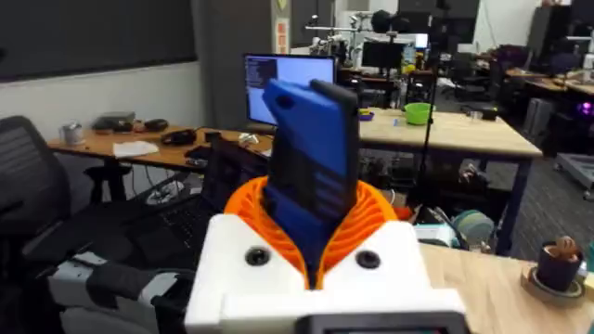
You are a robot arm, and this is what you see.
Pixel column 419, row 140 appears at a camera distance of 216 centimeters.
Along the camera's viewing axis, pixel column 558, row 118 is 429 centimeters out.
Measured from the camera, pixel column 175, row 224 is 94 centimeters away.
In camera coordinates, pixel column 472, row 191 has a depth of 225 centimeters.
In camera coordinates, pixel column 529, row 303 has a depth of 72 centimeters.
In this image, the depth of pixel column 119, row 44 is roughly 229 centimeters.
